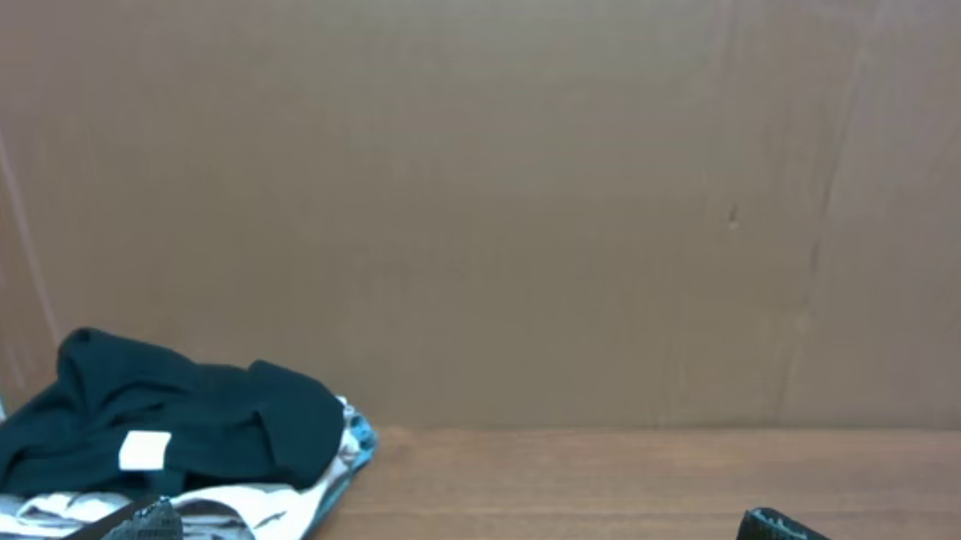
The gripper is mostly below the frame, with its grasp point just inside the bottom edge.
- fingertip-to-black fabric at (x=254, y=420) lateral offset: Left by 0.16 meters
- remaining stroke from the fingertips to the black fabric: 0.30 meters
